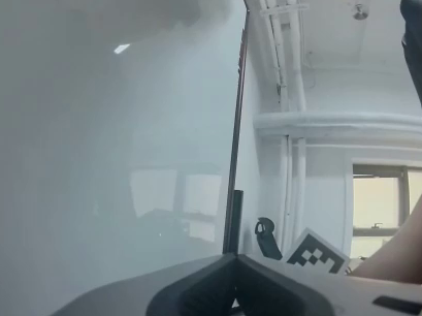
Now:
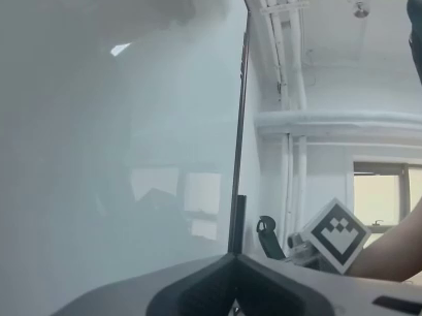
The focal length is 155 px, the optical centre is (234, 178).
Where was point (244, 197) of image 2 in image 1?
[240, 193]
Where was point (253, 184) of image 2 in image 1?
[252, 186]
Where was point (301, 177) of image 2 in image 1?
[300, 179]
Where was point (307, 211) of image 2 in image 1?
[306, 213]
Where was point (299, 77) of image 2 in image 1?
[299, 79]
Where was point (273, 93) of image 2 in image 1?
[273, 95]
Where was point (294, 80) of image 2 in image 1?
[293, 82]
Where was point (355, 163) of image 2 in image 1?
[354, 165]
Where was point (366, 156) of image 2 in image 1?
[366, 158]
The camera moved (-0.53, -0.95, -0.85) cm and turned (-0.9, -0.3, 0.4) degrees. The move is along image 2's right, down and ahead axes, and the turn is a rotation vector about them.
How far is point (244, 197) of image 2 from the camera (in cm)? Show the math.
In image 1: (240, 193)
Lens distortion: small
Without the rotation = (240, 193) rotated by (0.9, 0.3, -0.4) degrees = (241, 191)
Disparity in y = 191 − 197 = -6 px, too small to triangulate
Estimated depth ≈ 28.1 cm
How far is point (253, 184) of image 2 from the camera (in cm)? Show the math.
In image 1: (252, 186)
Lens distortion: small
Without the rotation = (252, 186) rotated by (0.9, 0.3, -0.4) degrees = (253, 183)
Disparity in y = 183 − 184 = -1 px, too small to triangulate
Estimated depth ≈ 166.9 cm
